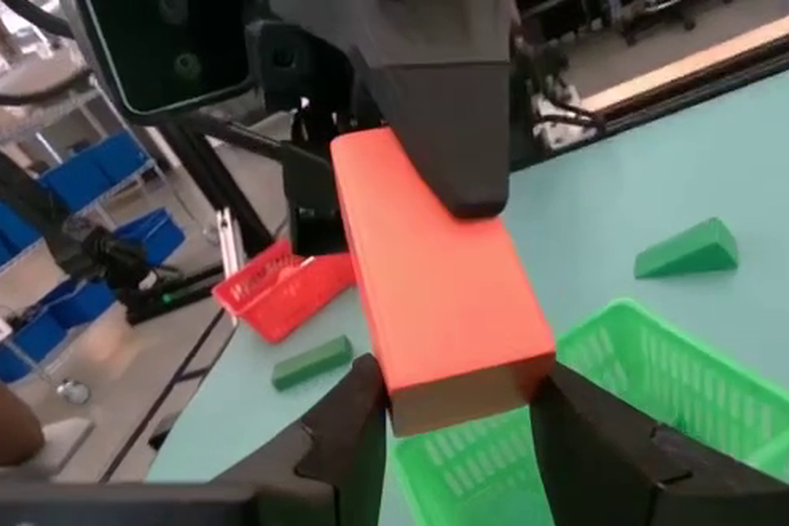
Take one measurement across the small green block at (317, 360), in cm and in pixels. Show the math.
Physical span: about 7.7 cm
Opposite edges: (273, 380), (350, 346)
Span in pixels = sqrt((350 - 273)^2 + (380 - 346)^2) = 84 px
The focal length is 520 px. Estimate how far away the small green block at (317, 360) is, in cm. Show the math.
Depth = focal length * physical span / span in pixels = 520 * 7.7 / 84 = 47.7 cm
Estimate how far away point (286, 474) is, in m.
0.059
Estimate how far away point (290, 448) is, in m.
0.065
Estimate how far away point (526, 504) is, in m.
0.227
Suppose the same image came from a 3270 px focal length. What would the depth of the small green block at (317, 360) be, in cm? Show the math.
Depth = focal length * physical span / span in pixels = 3270 * 7.7 / 84 = 299.8 cm
